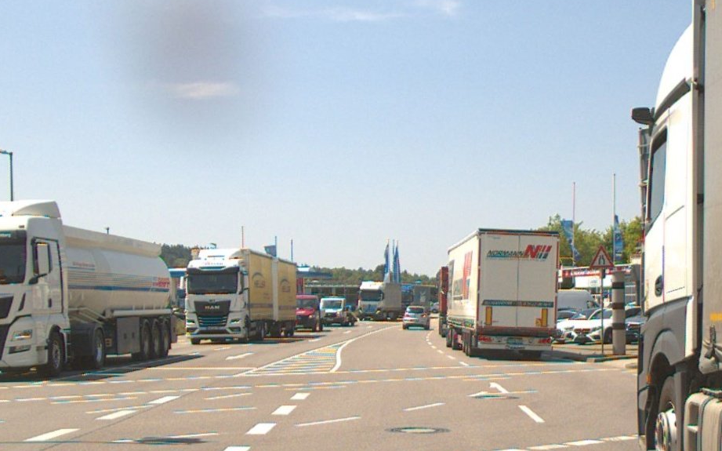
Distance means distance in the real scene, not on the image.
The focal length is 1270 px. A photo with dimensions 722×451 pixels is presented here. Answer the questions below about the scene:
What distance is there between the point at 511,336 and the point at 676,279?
95.9 ft

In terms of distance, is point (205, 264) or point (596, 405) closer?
point (596, 405)

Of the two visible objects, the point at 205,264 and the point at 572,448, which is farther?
the point at 205,264

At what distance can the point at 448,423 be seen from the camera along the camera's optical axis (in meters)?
16.6

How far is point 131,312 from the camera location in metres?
35.7

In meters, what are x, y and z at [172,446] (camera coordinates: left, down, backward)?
(2.07, 2.32, -13.93)

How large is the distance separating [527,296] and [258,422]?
2308cm

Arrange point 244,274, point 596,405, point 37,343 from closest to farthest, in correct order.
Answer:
point 596,405 → point 37,343 → point 244,274

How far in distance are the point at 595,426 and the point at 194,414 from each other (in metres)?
5.70

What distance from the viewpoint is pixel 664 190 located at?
10.8 meters

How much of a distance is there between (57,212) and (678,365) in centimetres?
2220

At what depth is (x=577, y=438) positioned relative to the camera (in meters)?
14.6

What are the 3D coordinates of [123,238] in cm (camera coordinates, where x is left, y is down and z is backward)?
(676, 38, -3647)

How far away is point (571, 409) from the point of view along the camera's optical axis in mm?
19002

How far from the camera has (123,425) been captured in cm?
1649

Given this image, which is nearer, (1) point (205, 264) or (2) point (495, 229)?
(2) point (495, 229)

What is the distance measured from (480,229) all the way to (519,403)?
62.0ft

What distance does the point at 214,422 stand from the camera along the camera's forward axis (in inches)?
663

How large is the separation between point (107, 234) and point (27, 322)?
23.4 feet

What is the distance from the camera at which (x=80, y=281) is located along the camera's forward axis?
104 feet

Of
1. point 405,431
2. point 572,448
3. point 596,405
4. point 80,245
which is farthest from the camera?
point 80,245

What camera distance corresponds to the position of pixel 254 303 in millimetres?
57442

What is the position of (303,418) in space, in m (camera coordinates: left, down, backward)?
(0.79, 2.55, -17.49)
